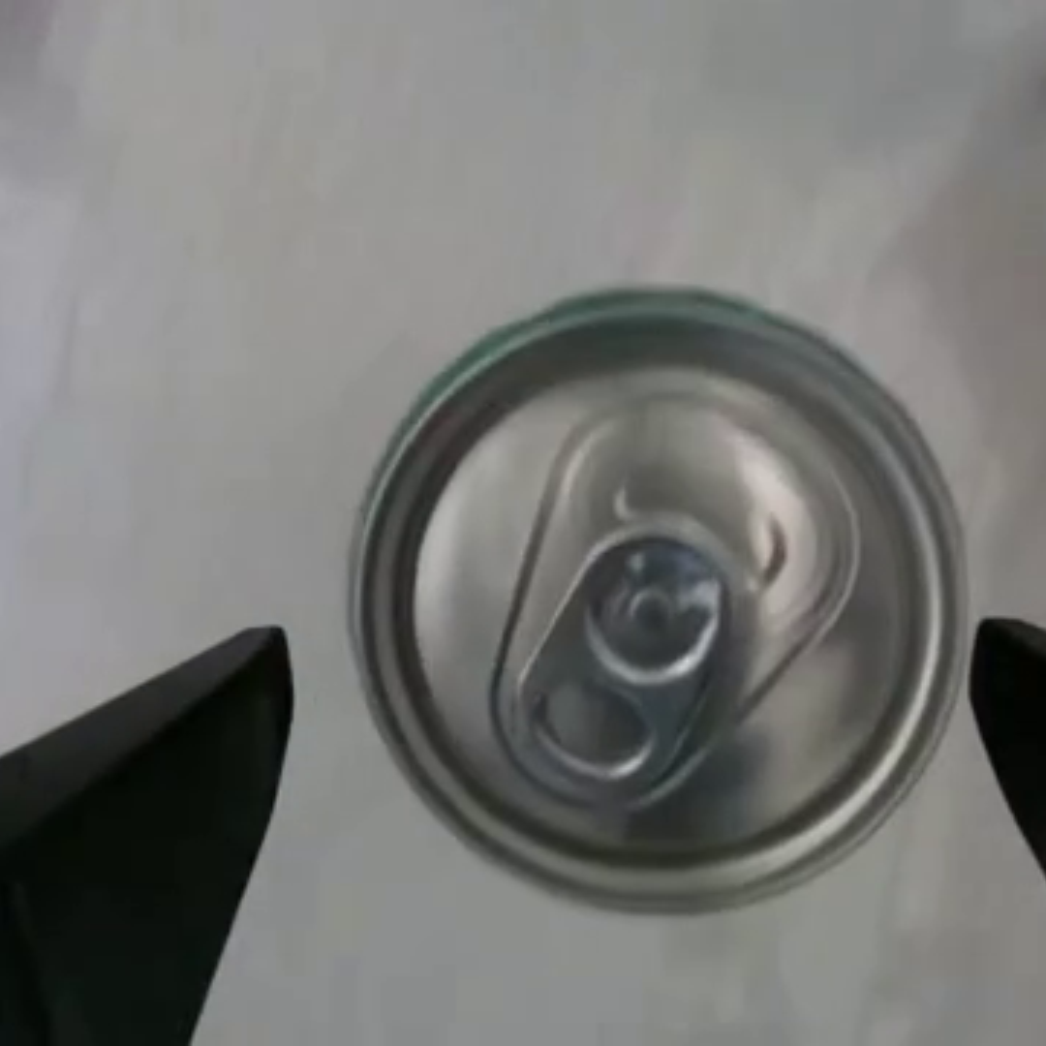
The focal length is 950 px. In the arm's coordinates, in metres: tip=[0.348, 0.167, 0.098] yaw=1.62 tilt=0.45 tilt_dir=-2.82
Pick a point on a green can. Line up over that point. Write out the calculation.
Green can: pixel (658, 594)
Going straight down, the gripper lands at: (647, 637)
Gap right in the picture: about 0.003 m
Gap up in the picture: about 0.009 m
Picture right, in the arm's axes = (cos(yaw), sin(yaw)) = (cos(1.62), sin(1.62)) = (-0.049, 0.999)
Picture up, in the arm's axes = (-sin(yaw), cos(yaw)) = (-0.999, -0.049)
Move = gap right * picture right + gap up * picture up = 0.003 * (-0.049, 0.999) + 0.009 * (-0.999, -0.049) = (-0.009, 0.003) m
New position = tip + move = (0.348, 0.167) + (-0.009, 0.003) = (0.339, 0.170) m
Distance to move = sqrt((-0.009)^2 + 0.003^2) = 0.009 m
Lined up before the move (within 0.02 m)? 0.009 < 0.02, so yes
